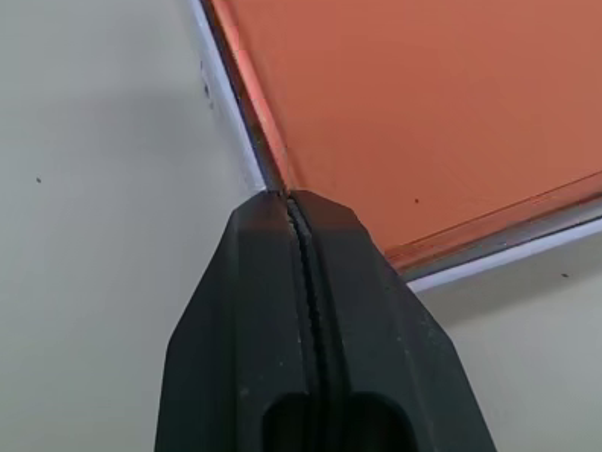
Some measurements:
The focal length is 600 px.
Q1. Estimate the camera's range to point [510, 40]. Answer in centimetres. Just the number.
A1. 12.3

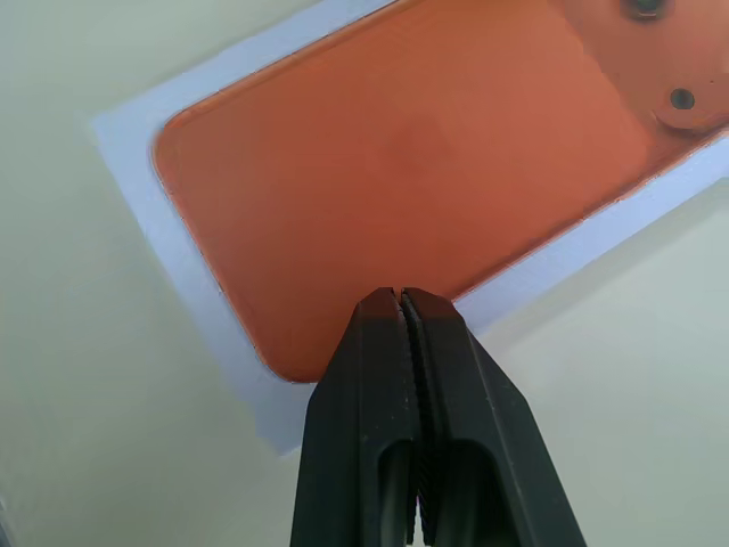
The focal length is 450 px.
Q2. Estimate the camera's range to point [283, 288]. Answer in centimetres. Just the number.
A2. 9.9

